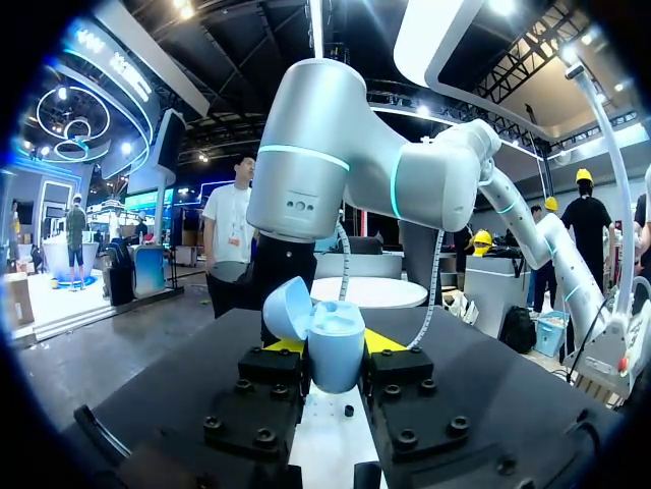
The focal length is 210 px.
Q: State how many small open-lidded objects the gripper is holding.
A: The gripper is holding one.
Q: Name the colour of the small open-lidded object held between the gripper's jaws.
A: Light blue
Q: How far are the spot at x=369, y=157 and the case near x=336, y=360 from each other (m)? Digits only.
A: 0.17
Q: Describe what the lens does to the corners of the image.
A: They are darkened to black
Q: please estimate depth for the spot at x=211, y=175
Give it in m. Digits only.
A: 5.23
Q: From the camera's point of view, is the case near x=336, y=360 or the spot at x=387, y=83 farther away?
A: spot at x=387, y=83
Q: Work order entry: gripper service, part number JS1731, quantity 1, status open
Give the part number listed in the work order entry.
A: JS1731
